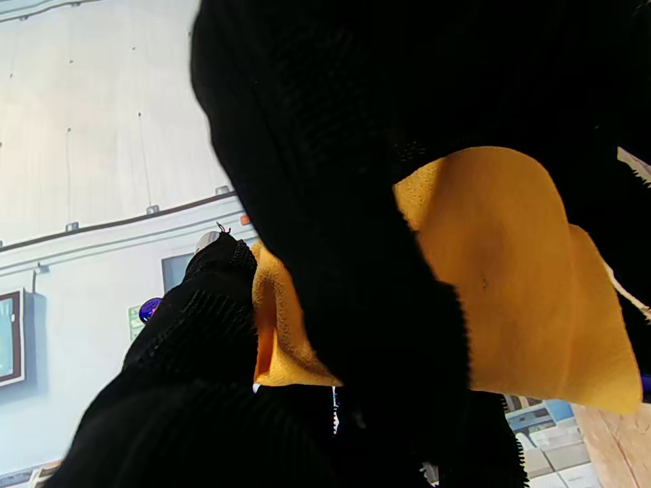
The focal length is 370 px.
Q: The spot at (x=165, y=236) — depth? (in centimetres)
A: 46.2
Q: What is the depth value of the spot at (x=17, y=150)? (in centimetres)
A: 51.2
Q: How much distance lies between the spot at (x=292, y=333) and the spot at (x=17, y=150), point to point? (in centimetres)
A: 64.3
Q: Which is at a greater distance from the camera, the spot at (x=129, y=115) or the spot at (x=292, y=333)?
A: spot at (x=129, y=115)
Q: does the spot at (x=538, y=269) sit closer to the lens than the spot at (x=62, y=225) does
A: yes
Q: What's the camera depth reading for the spot at (x=544, y=255)? (in centimetres)
A: 7.6
